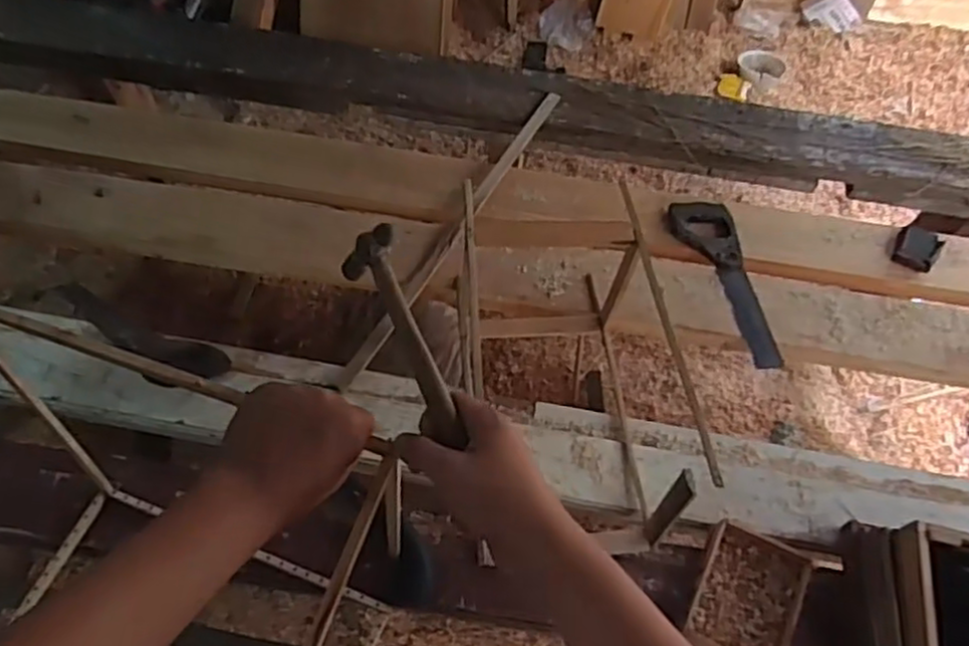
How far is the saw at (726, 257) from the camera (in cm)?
111.3
